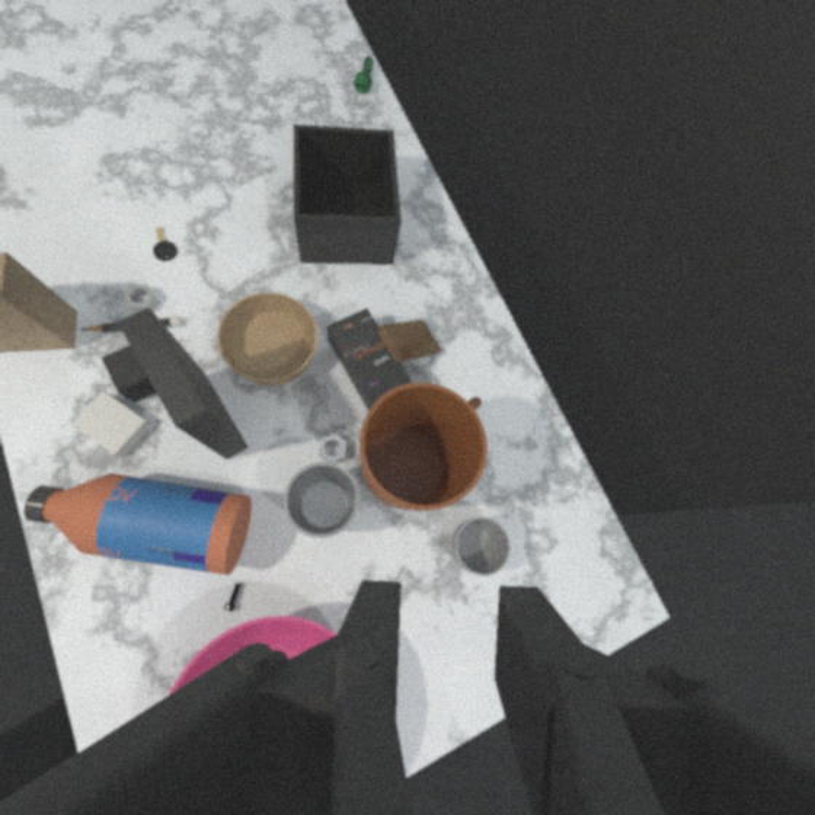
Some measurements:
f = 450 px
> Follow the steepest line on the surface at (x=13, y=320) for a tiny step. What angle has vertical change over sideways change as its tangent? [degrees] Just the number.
90
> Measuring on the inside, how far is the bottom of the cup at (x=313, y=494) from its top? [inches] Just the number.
2.5
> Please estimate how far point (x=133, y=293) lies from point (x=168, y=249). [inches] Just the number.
2.5
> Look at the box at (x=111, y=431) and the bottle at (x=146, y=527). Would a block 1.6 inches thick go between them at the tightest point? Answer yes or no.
no
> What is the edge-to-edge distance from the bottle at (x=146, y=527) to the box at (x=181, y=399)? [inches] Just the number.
1.2
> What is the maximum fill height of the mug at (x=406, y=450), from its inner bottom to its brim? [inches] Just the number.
4.6
